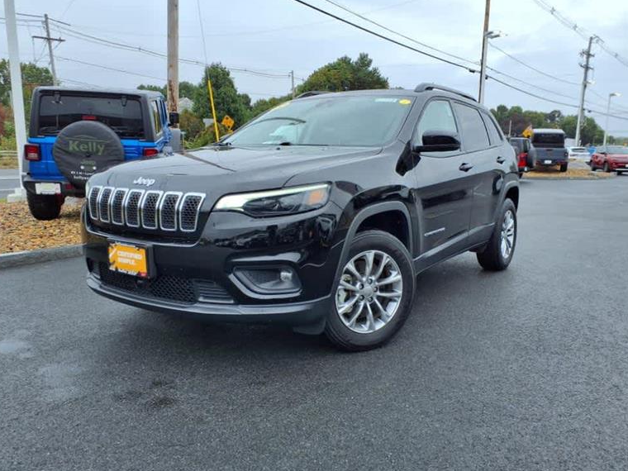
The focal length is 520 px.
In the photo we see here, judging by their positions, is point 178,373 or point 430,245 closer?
point 178,373

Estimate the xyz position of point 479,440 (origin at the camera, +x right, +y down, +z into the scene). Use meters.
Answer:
(0.79, 0.98, 2.47)

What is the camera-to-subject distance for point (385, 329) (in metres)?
3.53

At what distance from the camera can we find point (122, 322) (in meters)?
4.01

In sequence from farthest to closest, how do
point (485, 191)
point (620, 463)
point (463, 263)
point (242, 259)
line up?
point (463, 263) > point (485, 191) > point (242, 259) > point (620, 463)

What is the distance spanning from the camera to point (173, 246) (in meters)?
2.94

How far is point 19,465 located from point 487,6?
2916 cm

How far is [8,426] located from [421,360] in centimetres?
235

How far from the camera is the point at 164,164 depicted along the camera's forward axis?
340 cm

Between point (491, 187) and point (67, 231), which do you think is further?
point (67, 231)

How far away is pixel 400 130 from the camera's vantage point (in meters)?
3.87

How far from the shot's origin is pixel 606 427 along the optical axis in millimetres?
2578

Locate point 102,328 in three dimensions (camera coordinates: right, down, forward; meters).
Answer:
(-1.59, 0.70, 3.90)

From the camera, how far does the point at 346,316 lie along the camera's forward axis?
3.40 metres

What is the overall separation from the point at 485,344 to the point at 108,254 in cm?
262

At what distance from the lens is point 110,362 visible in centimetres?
332

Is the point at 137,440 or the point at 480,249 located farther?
the point at 480,249

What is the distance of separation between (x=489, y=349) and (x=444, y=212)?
47.0 inches

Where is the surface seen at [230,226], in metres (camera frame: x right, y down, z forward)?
(-0.46, -0.05, 2.86)

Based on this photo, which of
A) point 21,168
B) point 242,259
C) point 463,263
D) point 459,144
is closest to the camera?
point 242,259

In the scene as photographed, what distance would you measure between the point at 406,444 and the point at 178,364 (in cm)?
156

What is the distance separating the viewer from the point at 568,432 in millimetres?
2531

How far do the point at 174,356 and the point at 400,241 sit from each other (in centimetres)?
174
